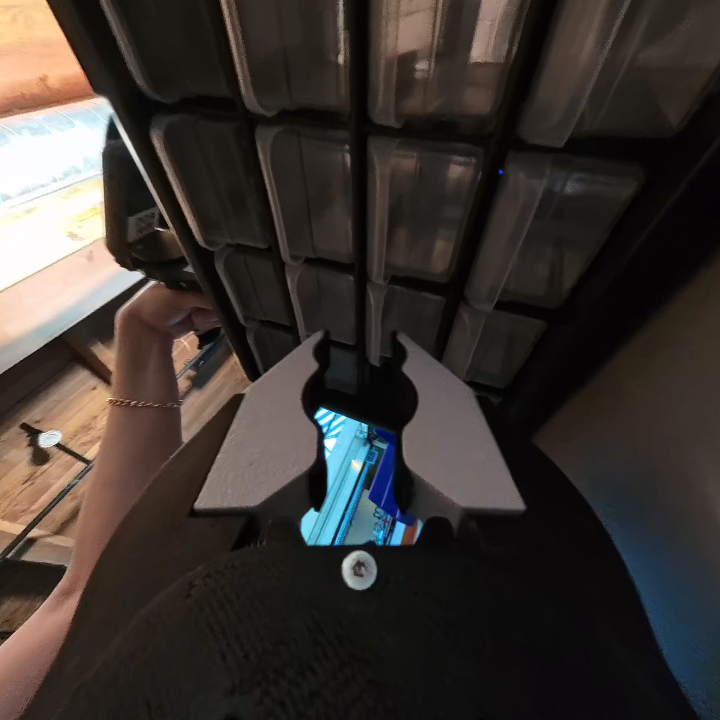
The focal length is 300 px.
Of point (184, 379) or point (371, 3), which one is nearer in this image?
point (371, 3)

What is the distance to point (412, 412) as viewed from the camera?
0.094m

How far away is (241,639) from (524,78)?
0.435ft

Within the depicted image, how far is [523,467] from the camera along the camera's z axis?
0.071 metres

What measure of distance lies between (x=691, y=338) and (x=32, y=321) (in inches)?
91.02

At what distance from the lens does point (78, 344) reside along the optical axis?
7.105ft

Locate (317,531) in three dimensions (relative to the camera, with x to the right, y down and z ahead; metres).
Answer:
(-0.649, 2.645, 4.648)

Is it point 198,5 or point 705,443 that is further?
point 198,5

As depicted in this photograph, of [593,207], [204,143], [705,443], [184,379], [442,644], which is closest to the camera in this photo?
[442,644]

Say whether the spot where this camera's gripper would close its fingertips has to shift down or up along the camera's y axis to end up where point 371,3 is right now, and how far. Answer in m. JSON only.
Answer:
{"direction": "up", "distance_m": 0.078}

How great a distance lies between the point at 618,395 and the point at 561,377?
0.095ft

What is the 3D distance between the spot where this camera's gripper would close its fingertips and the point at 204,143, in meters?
0.104

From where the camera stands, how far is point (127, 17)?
0.324ft

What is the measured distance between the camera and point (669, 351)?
3.45 inches

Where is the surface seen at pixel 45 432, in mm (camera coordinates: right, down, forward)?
(-2264, 523, 2177)

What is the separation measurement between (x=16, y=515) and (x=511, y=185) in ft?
11.965

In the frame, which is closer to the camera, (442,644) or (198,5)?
(442,644)

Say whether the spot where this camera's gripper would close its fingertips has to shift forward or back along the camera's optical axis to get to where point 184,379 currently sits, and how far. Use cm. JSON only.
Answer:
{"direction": "forward", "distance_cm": 330.2}

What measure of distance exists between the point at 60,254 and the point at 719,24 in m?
2.390

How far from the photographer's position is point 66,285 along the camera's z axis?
5.507 feet

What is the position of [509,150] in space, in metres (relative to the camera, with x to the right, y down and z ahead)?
(0.045, -0.063, 0.091)

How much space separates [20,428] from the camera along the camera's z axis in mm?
2178

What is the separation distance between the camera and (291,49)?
9.4cm

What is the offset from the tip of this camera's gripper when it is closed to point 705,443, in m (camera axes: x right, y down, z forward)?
(0.078, 0.033, -0.085)

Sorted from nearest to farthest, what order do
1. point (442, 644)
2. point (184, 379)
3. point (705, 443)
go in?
1. point (442, 644)
2. point (705, 443)
3. point (184, 379)

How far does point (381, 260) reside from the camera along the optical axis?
0.126 metres

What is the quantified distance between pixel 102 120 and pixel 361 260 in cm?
213.6
